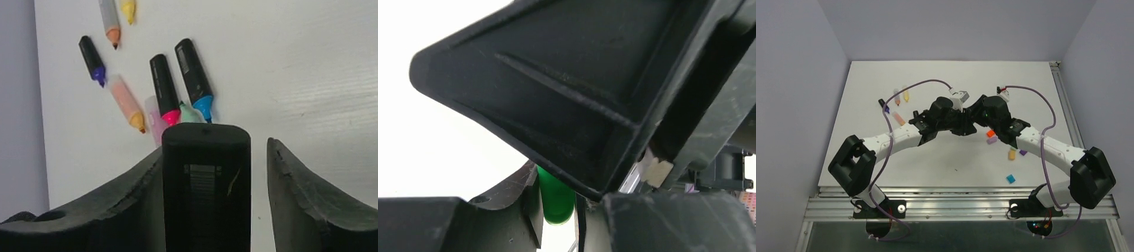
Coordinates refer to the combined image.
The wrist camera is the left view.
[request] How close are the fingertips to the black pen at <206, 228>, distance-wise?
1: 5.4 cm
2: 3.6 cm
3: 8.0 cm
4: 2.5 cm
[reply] 2
